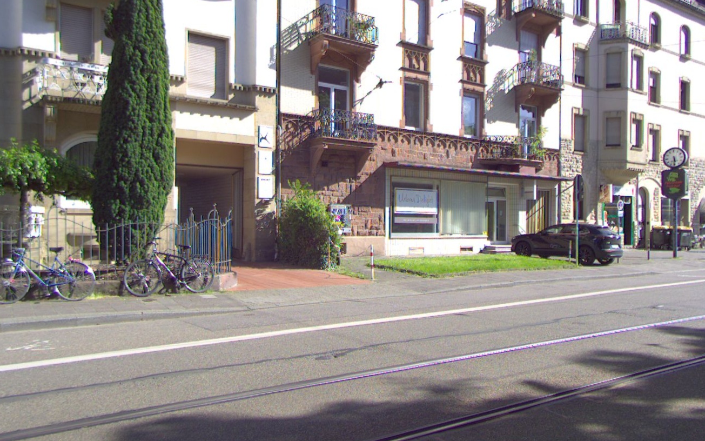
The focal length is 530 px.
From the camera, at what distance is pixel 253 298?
1041 cm

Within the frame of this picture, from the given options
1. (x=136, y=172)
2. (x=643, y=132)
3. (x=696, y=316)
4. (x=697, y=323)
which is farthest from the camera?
(x=643, y=132)

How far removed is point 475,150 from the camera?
24.7 meters

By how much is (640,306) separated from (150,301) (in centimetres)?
886

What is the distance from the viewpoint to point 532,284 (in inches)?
542

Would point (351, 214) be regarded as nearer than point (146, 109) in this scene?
No

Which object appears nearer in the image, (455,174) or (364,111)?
(364,111)

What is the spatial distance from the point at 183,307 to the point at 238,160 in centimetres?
1025

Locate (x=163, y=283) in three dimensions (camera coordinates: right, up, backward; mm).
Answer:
(-3825, -1227, -10580)

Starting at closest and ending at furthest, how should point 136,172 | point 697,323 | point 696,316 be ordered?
point 697,323 → point 696,316 → point 136,172

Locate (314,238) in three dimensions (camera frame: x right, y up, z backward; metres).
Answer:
(-1.22, -0.55, -16.66)

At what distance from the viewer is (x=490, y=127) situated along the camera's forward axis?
25.3 meters

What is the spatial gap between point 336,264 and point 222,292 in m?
5.47

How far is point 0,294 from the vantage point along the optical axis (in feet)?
29.3

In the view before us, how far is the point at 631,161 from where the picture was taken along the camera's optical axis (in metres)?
30.3

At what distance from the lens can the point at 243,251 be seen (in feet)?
59.5

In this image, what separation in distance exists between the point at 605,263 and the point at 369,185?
9.17 meters

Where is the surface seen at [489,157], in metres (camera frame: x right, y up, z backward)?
(6.28, 2.78, -24.80)

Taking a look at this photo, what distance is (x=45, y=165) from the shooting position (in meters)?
10.3

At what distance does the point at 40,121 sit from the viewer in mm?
13790

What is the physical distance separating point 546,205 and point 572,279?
13.9 meters

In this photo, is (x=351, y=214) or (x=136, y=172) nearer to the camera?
(x=136, y=172)

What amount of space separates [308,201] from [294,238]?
125 cm
